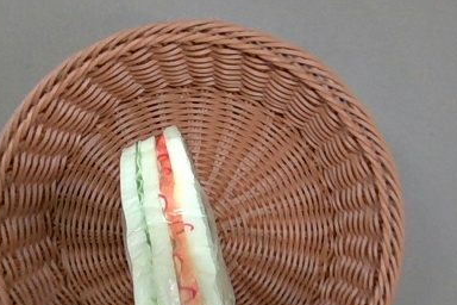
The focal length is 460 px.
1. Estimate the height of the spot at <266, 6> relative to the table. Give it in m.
0.000 meters.
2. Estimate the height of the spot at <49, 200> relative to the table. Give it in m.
0.015 meters.
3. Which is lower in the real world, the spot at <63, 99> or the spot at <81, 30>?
The spot at <81, 30>.
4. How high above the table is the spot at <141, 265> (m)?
0.109 meters.
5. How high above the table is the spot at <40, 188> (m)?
0.026 meters.
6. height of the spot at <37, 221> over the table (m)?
0.024 meters.
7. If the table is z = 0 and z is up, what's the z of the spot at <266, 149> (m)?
0.016 meters.
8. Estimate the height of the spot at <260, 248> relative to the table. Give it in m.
0.017 meters.
